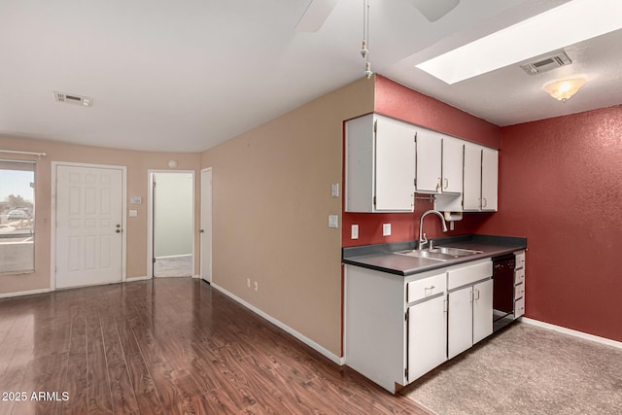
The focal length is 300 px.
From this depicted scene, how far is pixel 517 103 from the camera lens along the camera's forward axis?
3.02m

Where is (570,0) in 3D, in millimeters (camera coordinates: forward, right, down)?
(1532, 1344, -1070)

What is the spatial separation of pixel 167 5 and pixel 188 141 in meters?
3.46

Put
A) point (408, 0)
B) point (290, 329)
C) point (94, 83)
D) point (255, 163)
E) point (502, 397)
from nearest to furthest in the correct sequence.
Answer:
point (408, 0) < point (502, 397) < point (94, 83) < point (290, 329) < point (255, 163)

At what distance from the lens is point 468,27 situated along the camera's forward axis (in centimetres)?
176

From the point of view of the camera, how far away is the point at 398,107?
8.39 ft

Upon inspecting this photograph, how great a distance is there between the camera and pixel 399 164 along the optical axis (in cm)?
257

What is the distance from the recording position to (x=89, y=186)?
5.15 metres

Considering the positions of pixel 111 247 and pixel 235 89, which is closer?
pixel 235 89

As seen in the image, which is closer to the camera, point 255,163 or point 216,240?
point 255,163

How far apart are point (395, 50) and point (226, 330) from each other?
3.13m

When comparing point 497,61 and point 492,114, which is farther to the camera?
point 492,114

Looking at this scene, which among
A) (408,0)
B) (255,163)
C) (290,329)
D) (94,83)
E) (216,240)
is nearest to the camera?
(408,0)

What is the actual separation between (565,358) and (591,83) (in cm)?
245

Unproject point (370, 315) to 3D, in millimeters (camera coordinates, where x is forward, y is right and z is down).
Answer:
(2355, 475, 857)

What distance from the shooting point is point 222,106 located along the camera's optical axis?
123 inches

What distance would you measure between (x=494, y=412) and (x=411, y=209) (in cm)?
155

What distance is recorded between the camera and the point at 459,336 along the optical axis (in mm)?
2590

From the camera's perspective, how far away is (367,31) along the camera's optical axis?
179 centimetres

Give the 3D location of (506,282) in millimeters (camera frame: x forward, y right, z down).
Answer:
(3240, 2141, 818)

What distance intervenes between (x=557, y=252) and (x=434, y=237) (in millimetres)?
1364

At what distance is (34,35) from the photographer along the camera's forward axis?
72.0 inches

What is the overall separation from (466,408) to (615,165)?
2.86 m
